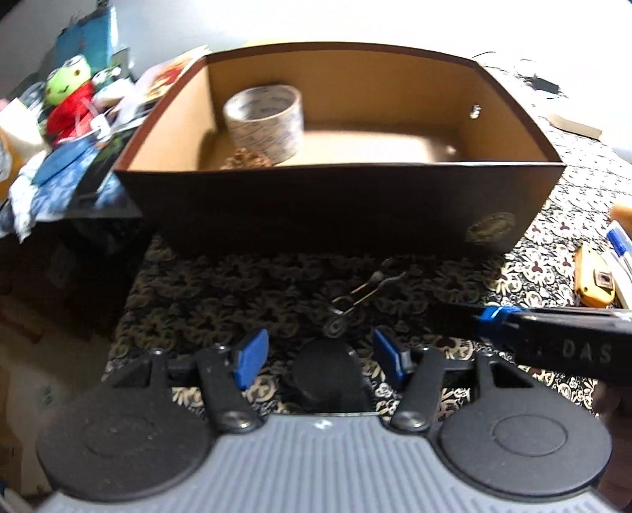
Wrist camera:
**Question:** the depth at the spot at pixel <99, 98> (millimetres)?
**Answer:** 395

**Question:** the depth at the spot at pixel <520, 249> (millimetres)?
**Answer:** 233

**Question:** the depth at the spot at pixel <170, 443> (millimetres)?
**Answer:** 47

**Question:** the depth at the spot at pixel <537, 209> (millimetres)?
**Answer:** 173

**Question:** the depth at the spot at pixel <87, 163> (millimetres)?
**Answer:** 351

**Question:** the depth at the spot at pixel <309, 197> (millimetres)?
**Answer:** 168

